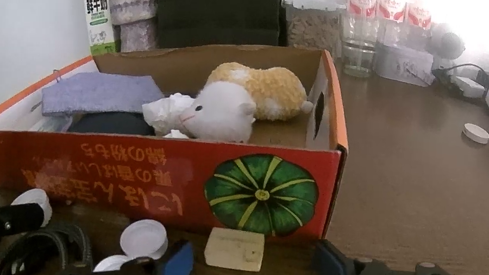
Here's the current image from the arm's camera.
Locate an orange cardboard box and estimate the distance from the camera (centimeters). (106, 169), 16.1 cm
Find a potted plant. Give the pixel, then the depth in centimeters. Potted plant not visible.
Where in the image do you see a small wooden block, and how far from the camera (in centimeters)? (235, 249), 16.2 cm
